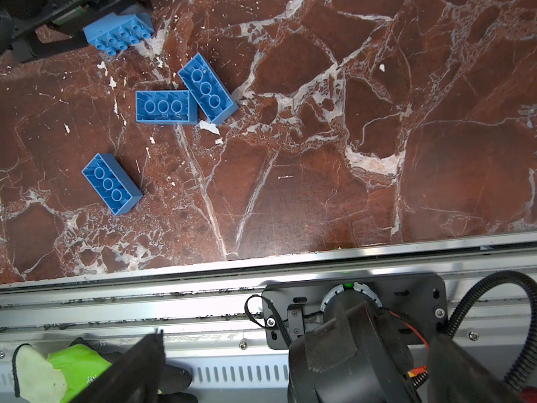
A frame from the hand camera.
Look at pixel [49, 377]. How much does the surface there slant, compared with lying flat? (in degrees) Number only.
6

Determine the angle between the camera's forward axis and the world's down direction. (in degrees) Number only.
14

